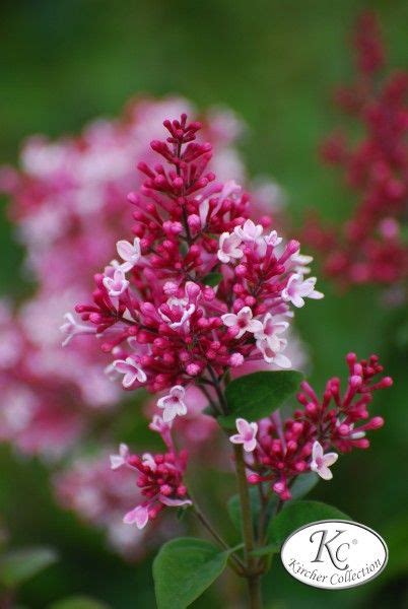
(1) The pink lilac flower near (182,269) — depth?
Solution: It's about 43.4 centimeters away.
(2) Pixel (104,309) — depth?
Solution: It's about 43.6 centimeters away.
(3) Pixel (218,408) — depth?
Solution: It's about 45.4 centimeters away.
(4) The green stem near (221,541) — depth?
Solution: It's about 44.9 centimeters away.
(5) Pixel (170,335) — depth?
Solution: It's about 42.6 centimeters away.
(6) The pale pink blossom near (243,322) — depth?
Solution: It's about 42.3 centimeters away.
